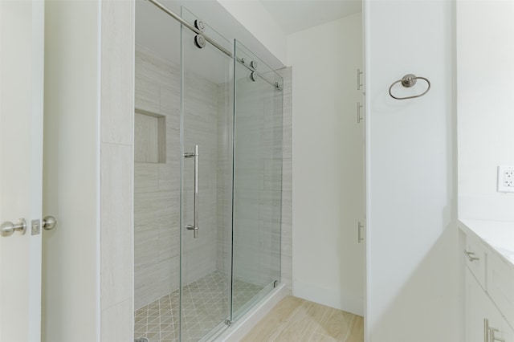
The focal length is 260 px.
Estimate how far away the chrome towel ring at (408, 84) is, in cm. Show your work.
Edges: (388, 88), (431, 85)
Actual size ≈ 25.3 cm
Size in pixels = √((431 - 388)² + (88 - 85)²) = 43 px
Depth = focal length × actual size / size in pixels = 260 × 25.3 / 43 = 153.0 cm
